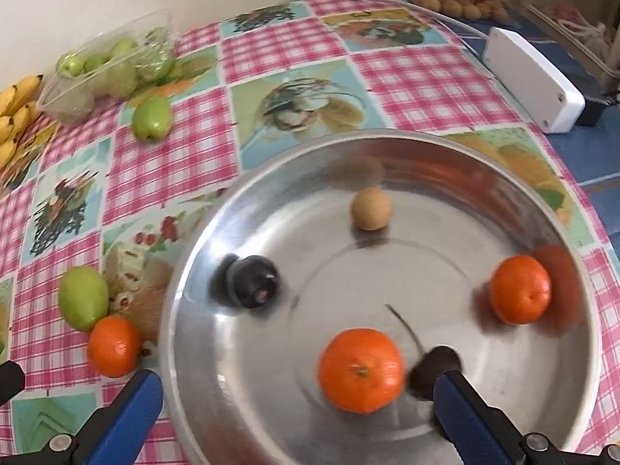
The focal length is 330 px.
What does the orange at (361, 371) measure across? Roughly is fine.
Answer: 4cm
